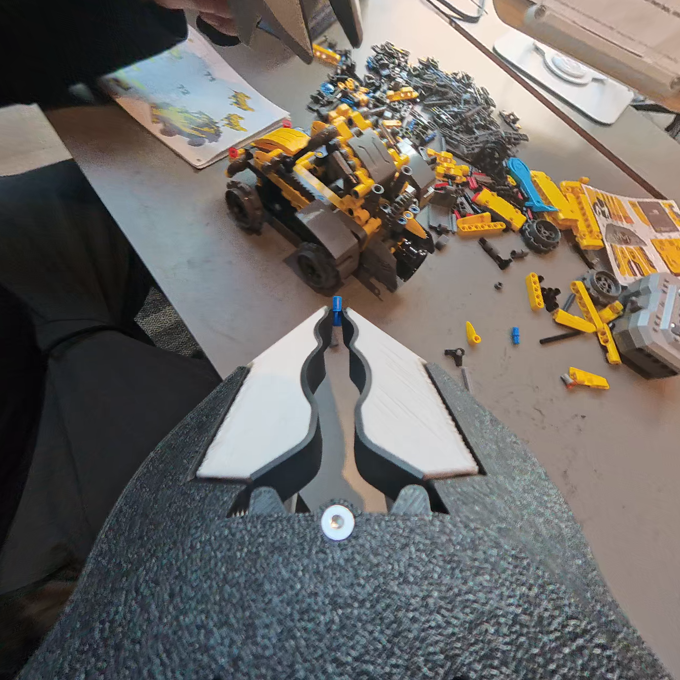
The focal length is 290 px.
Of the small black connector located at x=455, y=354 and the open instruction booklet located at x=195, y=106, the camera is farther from the open instruction booklet.
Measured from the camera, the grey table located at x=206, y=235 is 245 mm away.
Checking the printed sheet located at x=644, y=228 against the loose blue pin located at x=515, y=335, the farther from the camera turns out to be the printed sheet.
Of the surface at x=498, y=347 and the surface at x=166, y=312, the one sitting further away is the surface at x=166, y=312.
